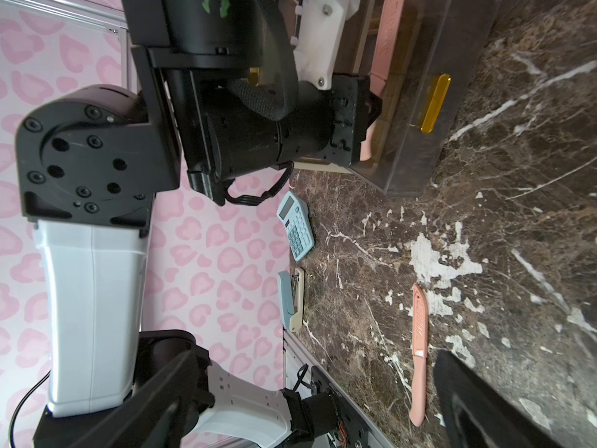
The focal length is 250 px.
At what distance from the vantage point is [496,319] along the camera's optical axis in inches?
9.18

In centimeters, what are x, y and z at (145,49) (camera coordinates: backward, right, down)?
(-13.1, -7.6, -8.2)

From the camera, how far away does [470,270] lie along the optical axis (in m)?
0.256

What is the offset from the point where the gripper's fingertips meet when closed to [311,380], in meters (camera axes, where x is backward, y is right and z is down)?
(-0.495, 0.027, 0.294)

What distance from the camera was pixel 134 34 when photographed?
13.1 centimetres

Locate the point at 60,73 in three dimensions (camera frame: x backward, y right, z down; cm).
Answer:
(-58.0, -51.7, -30.6)

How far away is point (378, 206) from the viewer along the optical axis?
0.388m

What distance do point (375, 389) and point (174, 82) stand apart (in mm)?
455

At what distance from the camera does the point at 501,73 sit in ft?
0.749

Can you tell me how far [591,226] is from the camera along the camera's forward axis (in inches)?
6.84

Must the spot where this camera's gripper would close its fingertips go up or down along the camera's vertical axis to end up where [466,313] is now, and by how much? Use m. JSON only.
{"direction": "down", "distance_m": 0.040}

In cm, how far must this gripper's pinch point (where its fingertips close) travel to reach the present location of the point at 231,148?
12.6

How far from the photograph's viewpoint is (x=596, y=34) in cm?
17.0

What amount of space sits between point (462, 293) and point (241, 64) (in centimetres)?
28.9

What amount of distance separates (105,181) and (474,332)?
0.337 metres

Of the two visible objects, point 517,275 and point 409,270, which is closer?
point 517,275

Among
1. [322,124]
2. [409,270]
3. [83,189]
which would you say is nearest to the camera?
[83,189]

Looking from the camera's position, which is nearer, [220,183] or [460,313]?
[220,183]

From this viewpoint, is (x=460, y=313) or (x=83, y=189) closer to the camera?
(x=83, y=189)

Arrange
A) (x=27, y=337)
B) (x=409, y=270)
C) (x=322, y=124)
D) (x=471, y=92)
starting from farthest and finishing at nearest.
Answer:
(x=27, y=337) > (x=409, y=270) > (x=471, y=92) > (x=322, y=124)

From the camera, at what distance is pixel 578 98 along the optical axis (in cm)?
17.9

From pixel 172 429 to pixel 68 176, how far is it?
130 millimetres

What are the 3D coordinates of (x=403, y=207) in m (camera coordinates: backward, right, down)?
(-0.341, 0.148, -0.021)

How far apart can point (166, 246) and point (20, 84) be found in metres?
0.418

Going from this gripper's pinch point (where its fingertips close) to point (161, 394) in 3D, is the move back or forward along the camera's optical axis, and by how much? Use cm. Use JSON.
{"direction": "back", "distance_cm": 1.8}

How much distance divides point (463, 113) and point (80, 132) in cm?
32.5

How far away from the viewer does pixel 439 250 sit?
0.291 metres
